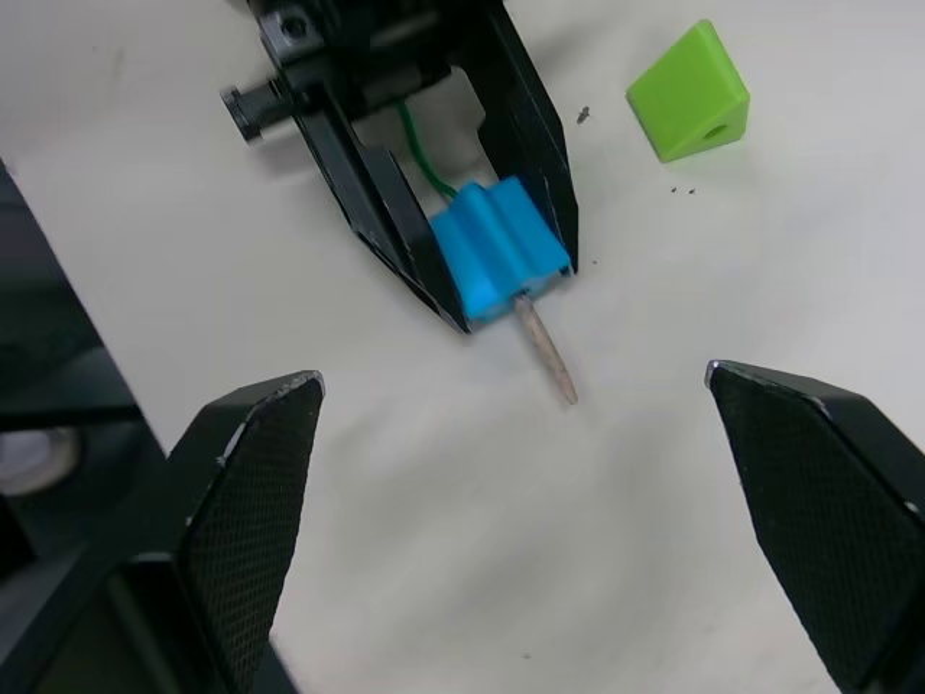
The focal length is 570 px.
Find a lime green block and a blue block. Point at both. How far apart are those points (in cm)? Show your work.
Lime green block: pixel (688, 101), depth: about 17.2 cm
Blue block: pixel (502, 252), depth: about 14.7 cm
Difference across the image: about 7.8 cm
Depth difference = 17.2 - 14.7 = 2.5 cm
Straight-line distance = sqrt(difference across the image^2 + depth difference^2) = sqrt(7.8^2 + 2.5^2) = 8.2 cm
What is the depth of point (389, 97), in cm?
16.8
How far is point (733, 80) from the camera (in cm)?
16.5
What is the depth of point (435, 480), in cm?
15.1
